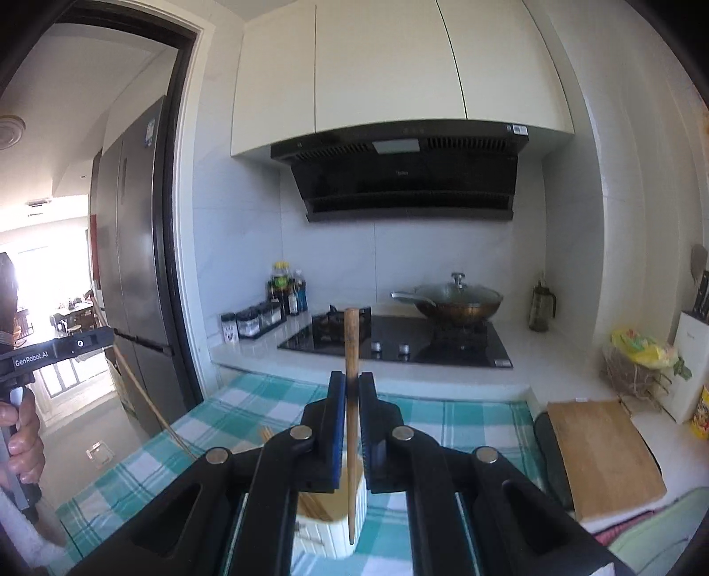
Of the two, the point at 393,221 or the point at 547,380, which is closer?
the point at 547,380

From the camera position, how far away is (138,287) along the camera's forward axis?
89.7 centimetres

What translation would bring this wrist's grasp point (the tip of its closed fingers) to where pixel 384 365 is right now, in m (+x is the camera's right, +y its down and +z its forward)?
(0.096, 0.129, 0.617)

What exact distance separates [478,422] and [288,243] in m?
1.15

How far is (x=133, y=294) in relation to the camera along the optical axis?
0.93 m

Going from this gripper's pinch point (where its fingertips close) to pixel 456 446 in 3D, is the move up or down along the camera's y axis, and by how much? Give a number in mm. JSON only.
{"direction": "down", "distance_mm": 254}

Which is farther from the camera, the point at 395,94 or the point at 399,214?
the point at 399,214

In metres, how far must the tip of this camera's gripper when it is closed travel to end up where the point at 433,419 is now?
0.54

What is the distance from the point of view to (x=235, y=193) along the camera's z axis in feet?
3.12

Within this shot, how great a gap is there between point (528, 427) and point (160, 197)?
4.128 ft

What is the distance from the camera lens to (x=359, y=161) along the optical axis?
916mm

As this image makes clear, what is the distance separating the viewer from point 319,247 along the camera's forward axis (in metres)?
1.28

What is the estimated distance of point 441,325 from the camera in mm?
844

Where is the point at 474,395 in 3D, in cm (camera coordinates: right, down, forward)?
(31.4, 22.4, 61.3)

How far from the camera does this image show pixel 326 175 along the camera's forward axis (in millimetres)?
985

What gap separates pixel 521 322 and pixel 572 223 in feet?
1.63

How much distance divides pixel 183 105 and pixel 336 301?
3.596 feet

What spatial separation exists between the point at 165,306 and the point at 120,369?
3.292ft

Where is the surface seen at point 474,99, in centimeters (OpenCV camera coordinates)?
(37.9, -63.3, 58.5)

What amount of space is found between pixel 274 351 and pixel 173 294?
0.41 metres

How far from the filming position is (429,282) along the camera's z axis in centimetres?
115.5

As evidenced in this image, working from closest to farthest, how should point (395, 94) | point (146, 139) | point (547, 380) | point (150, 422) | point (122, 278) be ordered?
point (547, 380) < point (395, 94) < point (146, 139) < point (122, 278) < point (150, 422)

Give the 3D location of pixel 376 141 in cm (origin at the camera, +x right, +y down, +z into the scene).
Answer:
(8.6, -54.0, 77.0)

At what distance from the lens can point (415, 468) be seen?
6.5 centimetres

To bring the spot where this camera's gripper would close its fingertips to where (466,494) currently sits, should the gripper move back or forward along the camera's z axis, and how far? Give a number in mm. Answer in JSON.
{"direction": "back", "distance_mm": 67}

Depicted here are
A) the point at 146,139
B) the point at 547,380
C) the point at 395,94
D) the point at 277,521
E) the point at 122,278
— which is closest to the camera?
the point at 277,521

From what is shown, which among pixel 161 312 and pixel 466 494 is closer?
pixel 466 494
